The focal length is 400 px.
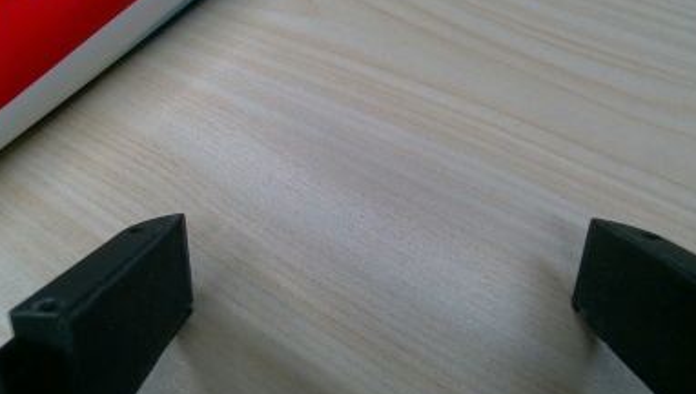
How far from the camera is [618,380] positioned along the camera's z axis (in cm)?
9.0

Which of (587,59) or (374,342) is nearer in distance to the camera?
(374,342)

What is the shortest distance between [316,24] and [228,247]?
8.7 cm

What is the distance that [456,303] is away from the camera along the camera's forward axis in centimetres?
9.7

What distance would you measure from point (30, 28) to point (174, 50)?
0.135 feet

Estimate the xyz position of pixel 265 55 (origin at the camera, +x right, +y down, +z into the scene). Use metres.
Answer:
(-0.028, -0.048, 0.134)

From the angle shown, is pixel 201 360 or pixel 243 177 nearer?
pixel 201 360

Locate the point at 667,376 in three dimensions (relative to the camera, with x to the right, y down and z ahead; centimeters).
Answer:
(5.1, 2.9, 6.4)

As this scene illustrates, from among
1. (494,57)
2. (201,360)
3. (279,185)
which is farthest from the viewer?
(494,57)

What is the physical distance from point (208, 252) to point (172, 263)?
0.028 metres

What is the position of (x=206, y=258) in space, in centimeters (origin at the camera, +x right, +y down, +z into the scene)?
(-3.6, 1.6, 10.1)

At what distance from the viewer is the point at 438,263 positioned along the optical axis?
101 millimetres

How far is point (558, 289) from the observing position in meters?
0.099

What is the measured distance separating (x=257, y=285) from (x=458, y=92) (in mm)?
86

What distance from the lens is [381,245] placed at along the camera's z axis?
0.104 meters

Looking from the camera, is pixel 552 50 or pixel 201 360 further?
pixel 552 50

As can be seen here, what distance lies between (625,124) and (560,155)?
26 mm

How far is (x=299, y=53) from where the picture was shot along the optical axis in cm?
13.5

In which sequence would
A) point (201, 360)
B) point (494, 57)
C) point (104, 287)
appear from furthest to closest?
point (494, 57)
point (201, 360)
point (104, 287)

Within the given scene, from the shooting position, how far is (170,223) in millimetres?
75

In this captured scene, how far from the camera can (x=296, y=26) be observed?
0.141 metres

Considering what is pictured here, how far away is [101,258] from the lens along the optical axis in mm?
63
